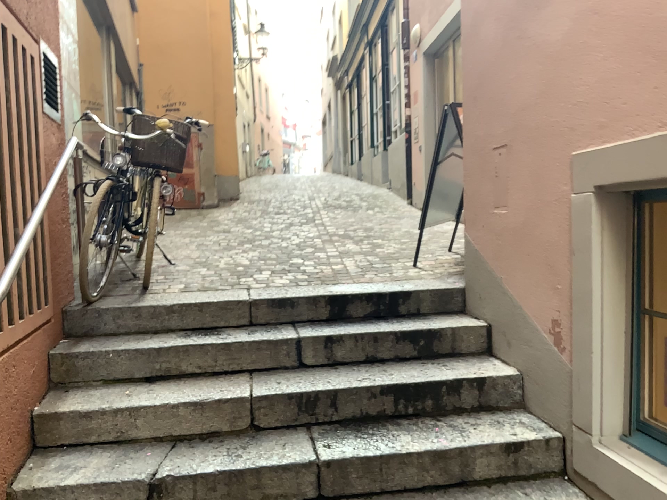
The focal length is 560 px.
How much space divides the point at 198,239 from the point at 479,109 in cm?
268

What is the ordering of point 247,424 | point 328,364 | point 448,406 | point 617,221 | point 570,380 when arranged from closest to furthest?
1. point 617,221
2. point 570,380
3. point 247,424
4. point 448,406
5. point 328,364

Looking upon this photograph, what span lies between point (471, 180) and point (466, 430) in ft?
4.53

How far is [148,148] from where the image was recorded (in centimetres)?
335

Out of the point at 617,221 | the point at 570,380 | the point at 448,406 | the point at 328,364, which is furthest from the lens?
the point at 328,364

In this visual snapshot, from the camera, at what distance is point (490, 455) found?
2.22 meters

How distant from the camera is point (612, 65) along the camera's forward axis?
1880 mm

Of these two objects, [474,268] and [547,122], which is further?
[474,268]

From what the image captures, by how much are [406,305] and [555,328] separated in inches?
45.3

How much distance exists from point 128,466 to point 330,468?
786 mm

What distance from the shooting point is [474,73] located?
304 cm

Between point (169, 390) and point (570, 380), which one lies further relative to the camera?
point (169, 390)

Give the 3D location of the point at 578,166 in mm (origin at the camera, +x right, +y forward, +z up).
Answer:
(923, 2055, 308)

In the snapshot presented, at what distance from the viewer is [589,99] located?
79.1 inches

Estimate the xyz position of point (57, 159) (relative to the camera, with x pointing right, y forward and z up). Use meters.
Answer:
(-1.35, 2.78, 0.46)

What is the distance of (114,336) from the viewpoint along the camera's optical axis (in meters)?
2.88

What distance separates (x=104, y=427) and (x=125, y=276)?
1616mm

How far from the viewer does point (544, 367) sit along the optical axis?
2.38m

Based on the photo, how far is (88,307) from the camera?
3043 millimetres

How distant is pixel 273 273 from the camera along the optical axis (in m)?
3.78

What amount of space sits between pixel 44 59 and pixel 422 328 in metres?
2.30

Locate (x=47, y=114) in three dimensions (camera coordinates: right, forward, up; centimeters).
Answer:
(-135, 268, 65)

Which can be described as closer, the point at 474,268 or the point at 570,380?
the point at 570,380
